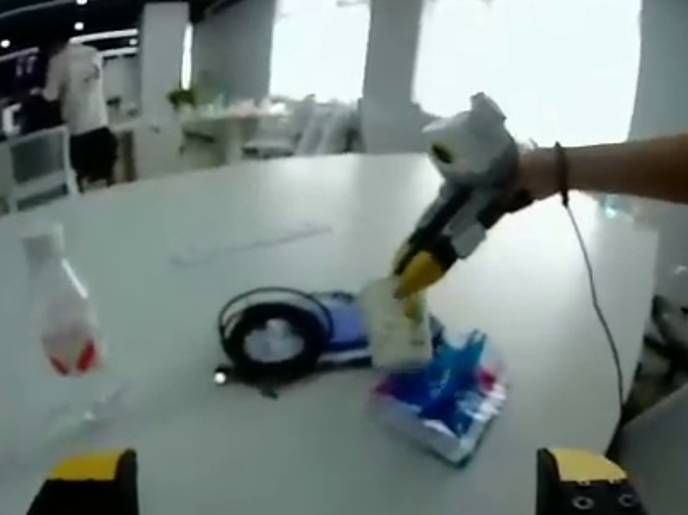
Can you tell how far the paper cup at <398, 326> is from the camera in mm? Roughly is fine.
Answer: Approx. 332 mm.
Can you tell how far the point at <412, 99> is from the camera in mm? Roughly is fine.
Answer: Approx. 2862 mm.
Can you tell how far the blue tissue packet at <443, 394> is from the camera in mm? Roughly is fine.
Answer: Approx. 289 mm.
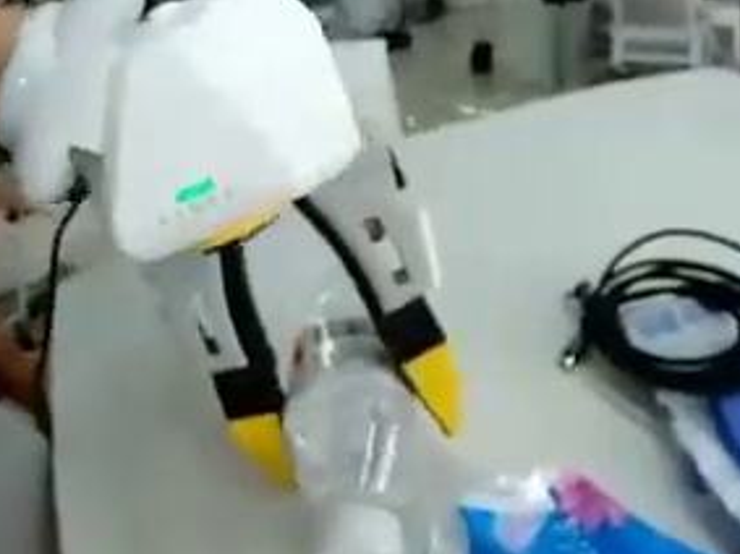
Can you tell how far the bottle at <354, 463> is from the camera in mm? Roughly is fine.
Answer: Approx. 187 mm.
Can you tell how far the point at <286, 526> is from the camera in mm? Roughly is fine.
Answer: Approx. 217 mm.
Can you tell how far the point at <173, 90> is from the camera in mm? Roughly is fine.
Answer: Approx. 110 mm.
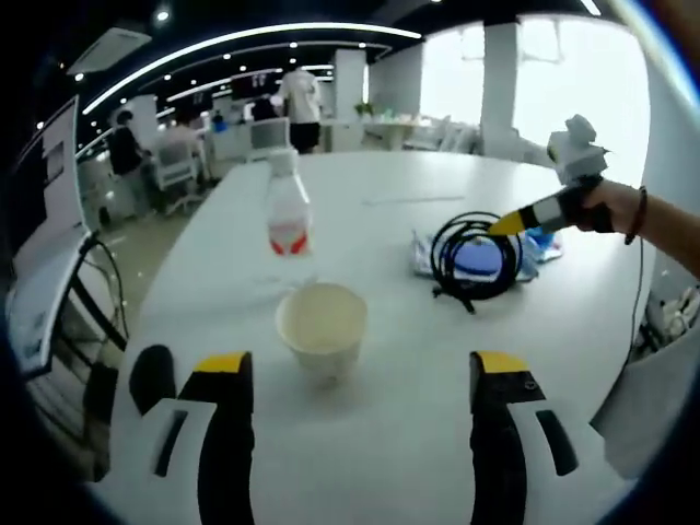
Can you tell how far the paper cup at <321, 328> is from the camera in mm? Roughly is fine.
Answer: Approx. 186 mm.
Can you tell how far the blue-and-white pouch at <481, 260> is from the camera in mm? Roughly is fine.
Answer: Approx. 334 mm.
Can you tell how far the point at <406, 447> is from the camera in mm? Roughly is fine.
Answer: Approx. 143 mm.
